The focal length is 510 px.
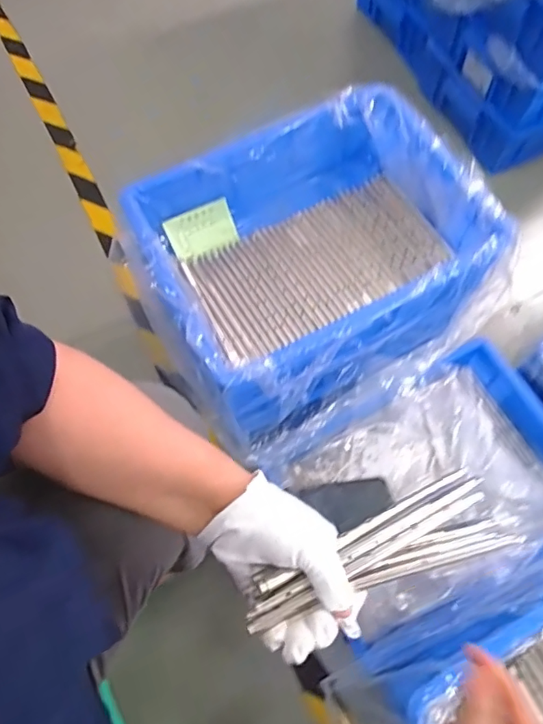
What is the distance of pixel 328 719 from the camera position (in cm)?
64.3

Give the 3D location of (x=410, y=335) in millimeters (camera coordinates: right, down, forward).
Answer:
(183, -35, 670)

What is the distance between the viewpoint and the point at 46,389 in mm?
327

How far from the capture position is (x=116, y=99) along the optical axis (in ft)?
4.708

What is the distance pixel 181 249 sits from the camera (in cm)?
70.9

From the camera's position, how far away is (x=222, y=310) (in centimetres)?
67.7

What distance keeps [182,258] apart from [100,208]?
44.4 cm

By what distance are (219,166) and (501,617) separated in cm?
63.3

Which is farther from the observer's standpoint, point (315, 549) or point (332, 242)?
point (332, 242)

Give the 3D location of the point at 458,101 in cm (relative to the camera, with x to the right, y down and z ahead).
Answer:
(39.3, -54.9, 107.3)

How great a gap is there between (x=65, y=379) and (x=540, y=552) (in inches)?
24.23

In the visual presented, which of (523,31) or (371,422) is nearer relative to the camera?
(371,422)

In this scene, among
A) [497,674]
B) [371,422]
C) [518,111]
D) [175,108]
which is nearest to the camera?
[497,674]

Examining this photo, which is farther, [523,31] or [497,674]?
[523,31]

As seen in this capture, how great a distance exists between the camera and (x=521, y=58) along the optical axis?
890 mm

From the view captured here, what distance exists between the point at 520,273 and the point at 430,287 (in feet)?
1.755

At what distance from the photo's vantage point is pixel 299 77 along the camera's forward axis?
143.7 cm

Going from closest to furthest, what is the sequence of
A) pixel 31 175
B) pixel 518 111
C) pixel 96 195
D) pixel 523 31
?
pixel 523 31 < pixel 518 111 < pixel 96 195 < pixel 31 175

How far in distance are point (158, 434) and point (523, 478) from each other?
57.8 cm

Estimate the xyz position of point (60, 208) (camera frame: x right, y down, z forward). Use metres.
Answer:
(-0.741, -0.536, 1.786)

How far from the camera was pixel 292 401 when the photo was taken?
2.105 ft

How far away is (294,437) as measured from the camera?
62.7 cm

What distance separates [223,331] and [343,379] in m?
0.169
